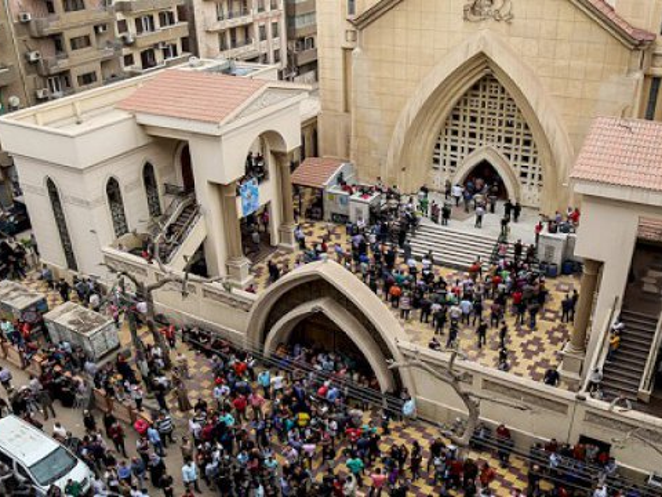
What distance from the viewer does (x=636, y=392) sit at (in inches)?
868

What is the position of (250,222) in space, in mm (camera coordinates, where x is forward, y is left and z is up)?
(36298, 4372, 1386)

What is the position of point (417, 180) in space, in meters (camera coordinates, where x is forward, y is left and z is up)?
(38.18, -4.96, 3.92)

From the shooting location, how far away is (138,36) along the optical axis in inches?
1950

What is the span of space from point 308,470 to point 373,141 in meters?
21.8

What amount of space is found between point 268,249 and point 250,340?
9482 millimetres

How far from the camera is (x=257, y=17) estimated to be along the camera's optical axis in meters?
57.3

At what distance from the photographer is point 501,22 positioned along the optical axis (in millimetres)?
32565

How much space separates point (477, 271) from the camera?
30073mm

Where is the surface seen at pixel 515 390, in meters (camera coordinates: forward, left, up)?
(21.06, -5.86, -4.50)

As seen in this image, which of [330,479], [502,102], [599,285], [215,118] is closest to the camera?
[330,479]

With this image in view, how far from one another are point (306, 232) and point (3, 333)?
1572cm

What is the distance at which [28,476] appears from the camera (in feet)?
67.1

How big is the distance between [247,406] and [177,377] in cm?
271

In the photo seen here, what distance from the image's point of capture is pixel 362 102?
37.8 m

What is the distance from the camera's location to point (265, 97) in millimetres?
30687

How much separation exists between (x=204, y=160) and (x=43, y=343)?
1041 centimetres

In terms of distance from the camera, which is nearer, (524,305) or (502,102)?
(524,305)

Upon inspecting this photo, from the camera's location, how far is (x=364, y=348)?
23.1 metres

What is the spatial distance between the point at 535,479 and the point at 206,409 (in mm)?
11059

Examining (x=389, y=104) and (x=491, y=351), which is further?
(x=389, y=104)

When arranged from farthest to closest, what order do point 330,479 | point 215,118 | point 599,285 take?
point 215,118 > point 599,285 > point 330,479
